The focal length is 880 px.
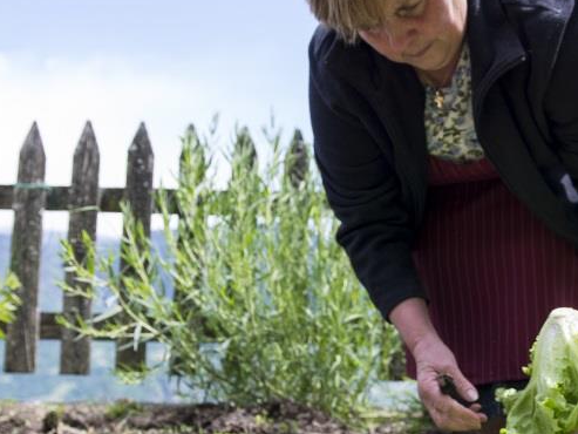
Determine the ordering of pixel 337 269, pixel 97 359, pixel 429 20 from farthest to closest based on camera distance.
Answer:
pixel 97 359 > pixel 337 269 > pixel 429 20

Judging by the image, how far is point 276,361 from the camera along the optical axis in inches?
158

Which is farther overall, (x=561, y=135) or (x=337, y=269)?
(x=337, y=269)

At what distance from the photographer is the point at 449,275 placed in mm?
2976

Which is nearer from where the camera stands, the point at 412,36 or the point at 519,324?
the point at 412,36

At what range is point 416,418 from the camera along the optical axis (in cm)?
444

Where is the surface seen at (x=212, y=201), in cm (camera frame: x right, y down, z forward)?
(-36, -7, 416)

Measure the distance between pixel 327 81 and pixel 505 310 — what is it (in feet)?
3.06

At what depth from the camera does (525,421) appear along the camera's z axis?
6.68ft

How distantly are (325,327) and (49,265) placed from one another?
2.61 m

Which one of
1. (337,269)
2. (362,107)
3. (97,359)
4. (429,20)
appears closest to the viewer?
(429,20)

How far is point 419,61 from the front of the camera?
2.44m

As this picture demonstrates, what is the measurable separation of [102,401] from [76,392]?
0.76 m

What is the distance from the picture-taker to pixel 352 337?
13.5ft

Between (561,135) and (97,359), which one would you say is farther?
(97,359)

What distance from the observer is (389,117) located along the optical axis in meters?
2.65

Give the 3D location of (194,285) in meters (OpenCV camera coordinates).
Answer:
(-0.47, 0.34, 4.35)

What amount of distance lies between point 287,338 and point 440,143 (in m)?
1.51

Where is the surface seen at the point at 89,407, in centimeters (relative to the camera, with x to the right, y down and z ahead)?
(-104, 100, 457)

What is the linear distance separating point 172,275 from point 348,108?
1.59 metres

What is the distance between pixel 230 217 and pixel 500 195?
1604 mm

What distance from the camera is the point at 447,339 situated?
2.99 meters

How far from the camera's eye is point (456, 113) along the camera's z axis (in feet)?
8.84
